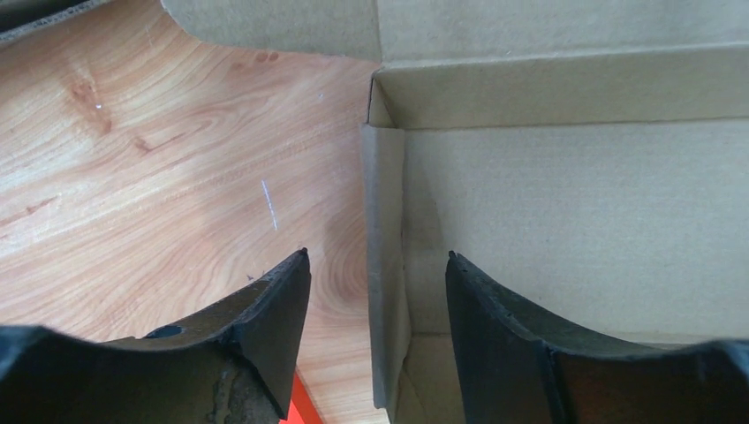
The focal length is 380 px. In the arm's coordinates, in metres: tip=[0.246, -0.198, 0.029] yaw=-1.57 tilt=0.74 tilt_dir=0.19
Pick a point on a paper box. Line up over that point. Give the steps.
Paper box: pixel (555, 132)
Spot straight below the gripper: (377, 260)
Offset right in the image ≈ 0.066 m
Offset up in the image ≈ 0.050 m
Image right, in the arm's axes = (cos(yaw), sin(yaw)) = (cos(-1.57), sin(-1.57)) = (0.001, -1.000)
Image up, in the arm's axes = (-sin(yaw), cos(yaw)) = (1.000, 0.001)
Move = offset right × image right + offset up × image up = 0.066 × (0.001, -1.000) + 0.050 × (1.000, 0.001) = (0.050, -0.066) m
New position = tip + move = (0.246, -0.198) + (0.050, -0.066) = (0.296, -0.264) m
Length of the move = √(0.050² + (-0.066)²) = 0.083 m
Lined up before the move (within 0.02 m)? 0.083 ≥ 0.02, so no
